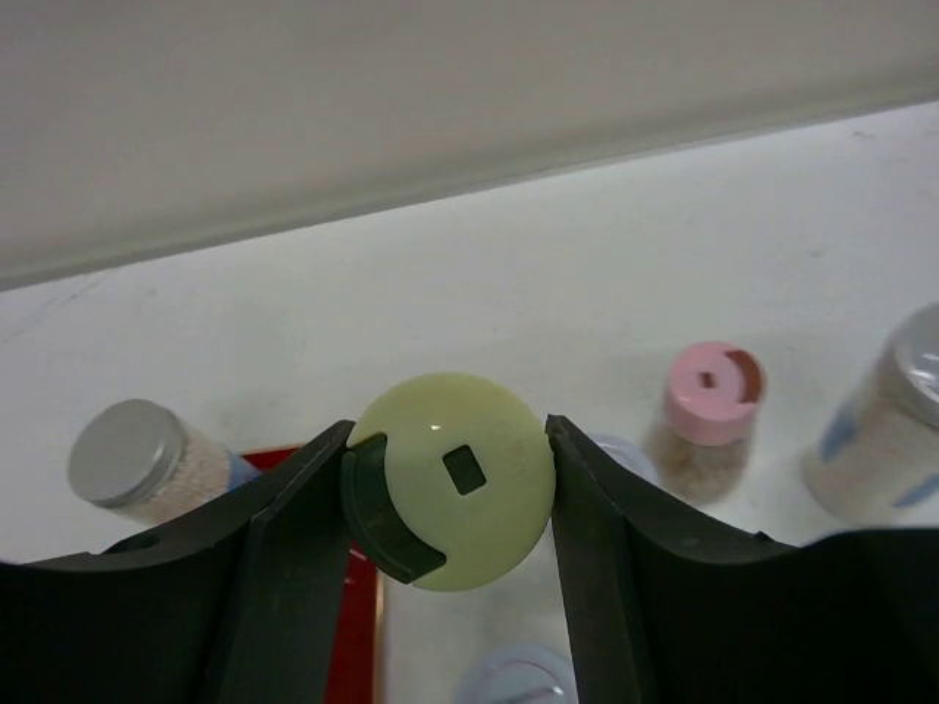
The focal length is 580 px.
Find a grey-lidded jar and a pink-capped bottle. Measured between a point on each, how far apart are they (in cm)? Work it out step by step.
Grey-lidded jar: at (141, 462), depth ≈ 29.4 cm
Pink-capped bottle: at (715, 389), depth ≈ 29.1 cm
Difference across the image ≈ 29.5 cm
Depth difference = 29.4 − 29.1 = 0.3 cm
Total distance = √(difference across the image² + depth difference²) = √(29.5² + 0.3²) = 29.5 cm
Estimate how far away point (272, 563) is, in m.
0.081
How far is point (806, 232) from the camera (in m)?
0.454
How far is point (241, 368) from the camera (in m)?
0.513
